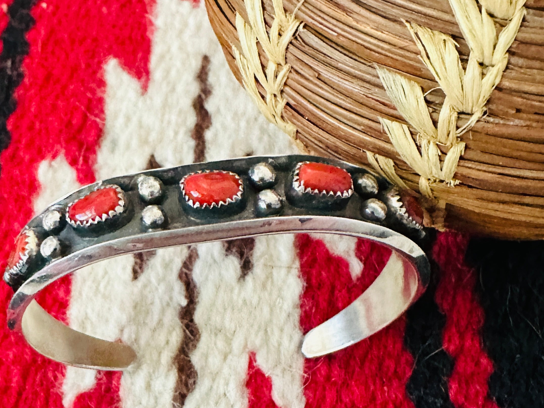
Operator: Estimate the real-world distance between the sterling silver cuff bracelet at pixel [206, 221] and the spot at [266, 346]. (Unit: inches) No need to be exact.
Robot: Between the sterling silver cuff bracelet at pixel [206, 221] and the spot at [266, 346], the distance is 2 inches.
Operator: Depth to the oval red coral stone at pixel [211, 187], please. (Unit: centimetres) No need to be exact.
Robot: The distance between the lens and the oval red coral stone at pixel [211, 187] is 18 centimetres.
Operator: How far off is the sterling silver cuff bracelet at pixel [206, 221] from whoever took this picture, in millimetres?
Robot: The sterling silver cuff bracelet at pixel [206, 221] is at a depth of 181 millimetres.
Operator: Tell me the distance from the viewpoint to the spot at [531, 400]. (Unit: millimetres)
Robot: The estimated depth of the spot at [531, 400] from the camera is 220 millimetres.
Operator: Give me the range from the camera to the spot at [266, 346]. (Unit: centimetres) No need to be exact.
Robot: The range from the camera to the spot at [266, 346] is 23 centimetres.
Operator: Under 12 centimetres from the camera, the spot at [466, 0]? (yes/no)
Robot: No
